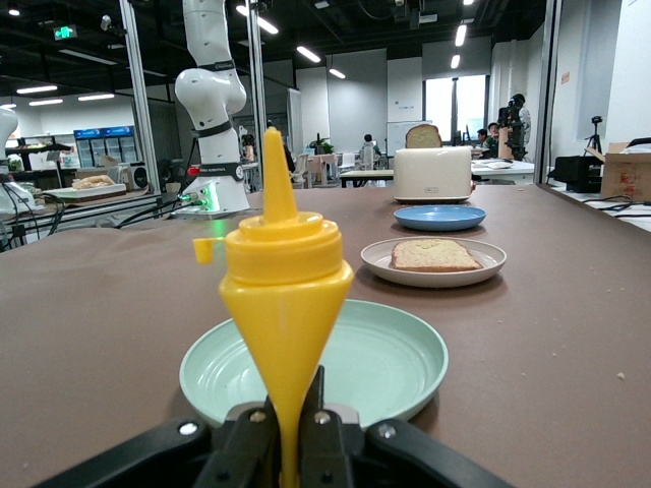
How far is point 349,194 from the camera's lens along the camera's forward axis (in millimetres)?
1495

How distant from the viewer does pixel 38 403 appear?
0.292 m

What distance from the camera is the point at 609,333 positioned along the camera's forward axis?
35.6cm

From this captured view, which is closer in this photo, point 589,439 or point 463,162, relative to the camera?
point 589,439

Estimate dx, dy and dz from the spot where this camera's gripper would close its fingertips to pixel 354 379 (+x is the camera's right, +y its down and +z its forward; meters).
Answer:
(0.031, 0.041, 0.133)

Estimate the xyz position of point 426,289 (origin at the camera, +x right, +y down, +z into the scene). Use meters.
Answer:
(0.123, 0.054, 0.491)

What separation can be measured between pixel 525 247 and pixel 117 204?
1.704 meters

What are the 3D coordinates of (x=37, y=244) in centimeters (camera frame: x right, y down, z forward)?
(-61.7, -0.3, 82.6)

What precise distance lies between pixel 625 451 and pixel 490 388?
82 mm

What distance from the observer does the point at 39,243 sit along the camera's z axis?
836mm

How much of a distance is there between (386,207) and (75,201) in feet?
4.753

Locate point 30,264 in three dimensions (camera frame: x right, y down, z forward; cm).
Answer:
(-51.7, 3.3, 67.6)

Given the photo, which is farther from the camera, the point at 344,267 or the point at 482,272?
the point at 482,272

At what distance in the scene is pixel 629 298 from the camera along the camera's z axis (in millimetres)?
434

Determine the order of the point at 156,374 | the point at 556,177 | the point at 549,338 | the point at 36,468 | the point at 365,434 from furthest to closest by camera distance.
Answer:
the point at 556,177 → the point at 549,338 → the point at 156,374 → the point at 36,468 → the point at 365,434

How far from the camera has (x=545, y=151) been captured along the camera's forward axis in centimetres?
146.9

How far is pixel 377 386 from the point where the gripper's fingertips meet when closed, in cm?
13.8

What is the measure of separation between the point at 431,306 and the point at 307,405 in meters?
0.334

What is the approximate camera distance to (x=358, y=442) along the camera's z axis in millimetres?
112

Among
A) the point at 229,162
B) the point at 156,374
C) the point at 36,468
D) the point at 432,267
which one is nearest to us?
the point at 36,468

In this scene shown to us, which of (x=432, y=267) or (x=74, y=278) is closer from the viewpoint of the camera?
(x=432, y=267)

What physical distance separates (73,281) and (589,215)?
104.8 cm

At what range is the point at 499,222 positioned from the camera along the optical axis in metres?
0.879

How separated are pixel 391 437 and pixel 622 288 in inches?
19.11

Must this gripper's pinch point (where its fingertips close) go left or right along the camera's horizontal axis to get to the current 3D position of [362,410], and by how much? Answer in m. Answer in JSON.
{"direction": "right", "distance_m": 0.034}

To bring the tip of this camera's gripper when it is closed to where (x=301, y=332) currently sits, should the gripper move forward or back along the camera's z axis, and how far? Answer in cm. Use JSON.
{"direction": "back", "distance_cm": 4.6}

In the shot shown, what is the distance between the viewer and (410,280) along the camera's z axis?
1.572ft
